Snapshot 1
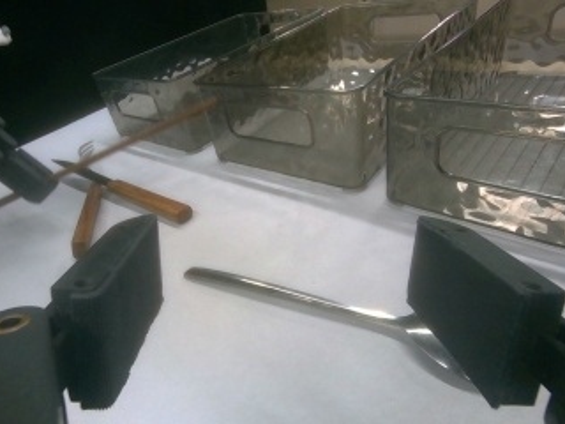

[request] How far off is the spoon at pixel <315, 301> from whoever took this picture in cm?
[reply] 20.8 centimeters
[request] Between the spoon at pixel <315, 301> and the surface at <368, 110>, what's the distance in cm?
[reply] 13.2 centimeters
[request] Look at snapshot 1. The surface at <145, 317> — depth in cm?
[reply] 8.5 centimeters
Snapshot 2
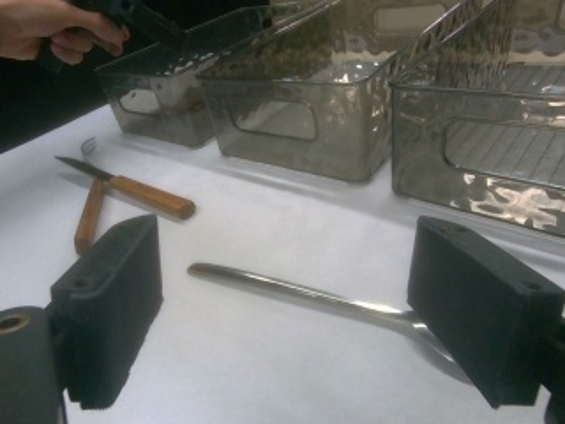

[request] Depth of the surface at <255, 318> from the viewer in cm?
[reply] 20.2 centimeters
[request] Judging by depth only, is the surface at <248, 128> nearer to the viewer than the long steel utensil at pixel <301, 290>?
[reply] no
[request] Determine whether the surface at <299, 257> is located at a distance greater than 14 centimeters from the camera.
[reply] yes
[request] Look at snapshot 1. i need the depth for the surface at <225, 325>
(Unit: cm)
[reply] 20.5 centimeters
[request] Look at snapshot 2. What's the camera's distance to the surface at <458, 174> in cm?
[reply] 22.6 centimeters
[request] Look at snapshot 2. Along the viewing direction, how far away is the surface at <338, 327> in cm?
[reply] 19.0 centimeters
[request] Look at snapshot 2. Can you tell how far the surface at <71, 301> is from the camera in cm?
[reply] 5.8 centimeters
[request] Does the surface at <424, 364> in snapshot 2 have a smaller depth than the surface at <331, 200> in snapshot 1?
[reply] yes
